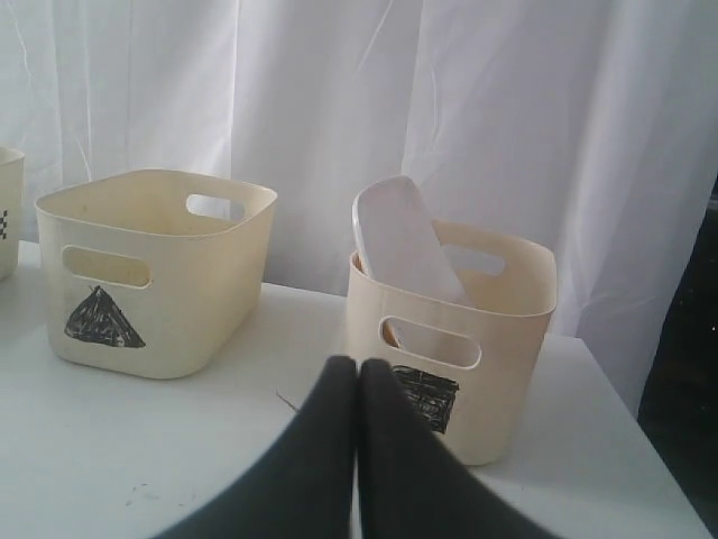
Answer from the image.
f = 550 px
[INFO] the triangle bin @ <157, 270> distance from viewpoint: 46.9 centimeters
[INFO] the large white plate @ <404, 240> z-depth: 56.3 centimeters
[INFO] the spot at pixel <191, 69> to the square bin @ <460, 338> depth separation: 33.2 centimeters
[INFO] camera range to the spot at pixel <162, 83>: 78.9 centimeters
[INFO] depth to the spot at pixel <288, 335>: 65.4 centimeters
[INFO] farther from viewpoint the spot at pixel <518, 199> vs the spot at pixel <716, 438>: The spot at pixel <716, 438>
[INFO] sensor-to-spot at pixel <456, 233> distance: 64.5 centimeters
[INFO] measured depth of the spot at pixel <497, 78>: 71.8 centimeters
